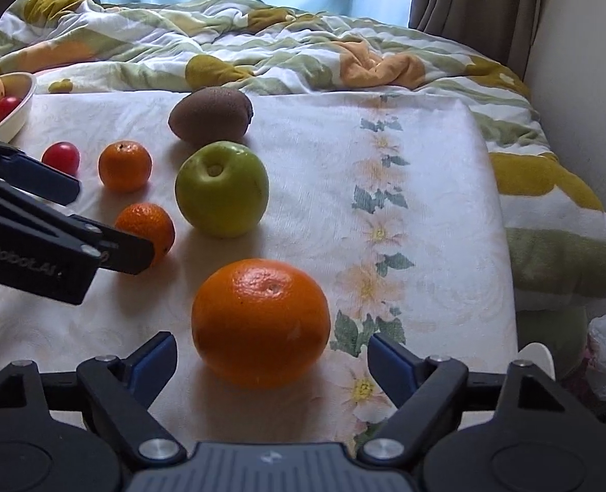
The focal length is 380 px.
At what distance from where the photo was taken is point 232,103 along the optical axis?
254mm

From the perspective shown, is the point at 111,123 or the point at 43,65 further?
the point at 43,65

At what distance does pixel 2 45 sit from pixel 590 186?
1656 mm

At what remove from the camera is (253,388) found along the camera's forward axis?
0.148m

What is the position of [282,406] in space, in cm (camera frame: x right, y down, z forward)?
(-0.8, 7.0, 15.8)

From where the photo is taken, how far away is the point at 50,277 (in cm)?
9.9

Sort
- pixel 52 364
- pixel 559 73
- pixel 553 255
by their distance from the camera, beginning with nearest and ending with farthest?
1. pixel 52 364
2. pixel 553 255
3. pixel 559 73

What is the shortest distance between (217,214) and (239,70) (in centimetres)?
60.8

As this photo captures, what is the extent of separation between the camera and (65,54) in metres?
0.750

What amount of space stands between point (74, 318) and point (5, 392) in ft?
0.392

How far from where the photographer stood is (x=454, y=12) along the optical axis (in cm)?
105.7

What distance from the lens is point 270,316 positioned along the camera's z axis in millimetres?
139

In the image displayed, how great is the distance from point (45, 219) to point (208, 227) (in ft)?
0.323

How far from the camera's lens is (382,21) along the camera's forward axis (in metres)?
1.290

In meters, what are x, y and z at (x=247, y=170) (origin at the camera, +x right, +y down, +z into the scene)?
(-0.028, -0.039, 0.193)

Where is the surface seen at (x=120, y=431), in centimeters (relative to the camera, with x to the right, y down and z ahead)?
(-3.3, 3.4, 5.8)

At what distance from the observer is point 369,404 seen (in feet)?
0.521

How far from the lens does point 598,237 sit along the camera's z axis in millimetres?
372

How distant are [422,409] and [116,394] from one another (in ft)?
0.212

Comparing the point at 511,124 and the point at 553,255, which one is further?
the point at 511,124

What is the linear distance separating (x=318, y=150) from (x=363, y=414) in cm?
19.1

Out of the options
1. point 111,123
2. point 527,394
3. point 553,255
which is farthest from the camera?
point 553,255

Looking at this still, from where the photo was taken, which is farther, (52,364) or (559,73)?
(559,73)
